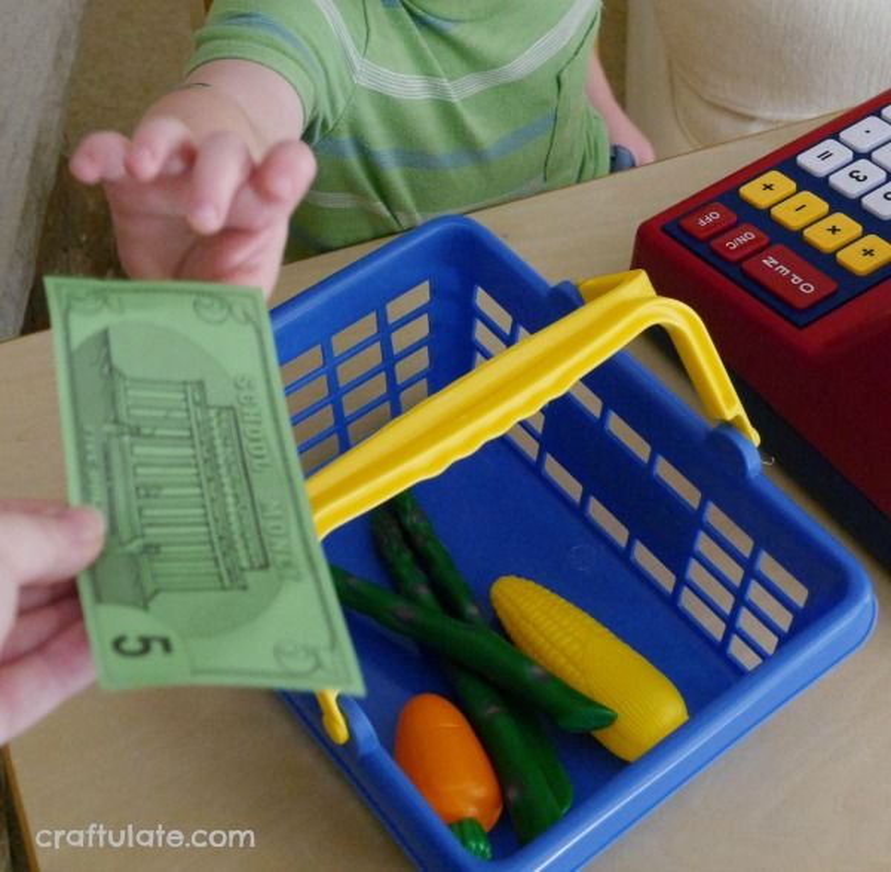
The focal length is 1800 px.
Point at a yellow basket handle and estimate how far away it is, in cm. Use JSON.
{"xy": [513, 404], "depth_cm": 60.4}
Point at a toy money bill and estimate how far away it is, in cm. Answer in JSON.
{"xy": [192, 492], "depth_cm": 55.2}
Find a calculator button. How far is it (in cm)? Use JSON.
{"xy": [789, 277], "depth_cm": 74.1}
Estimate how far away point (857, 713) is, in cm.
67.0
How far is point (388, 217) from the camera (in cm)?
95.6
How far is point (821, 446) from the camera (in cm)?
72.0
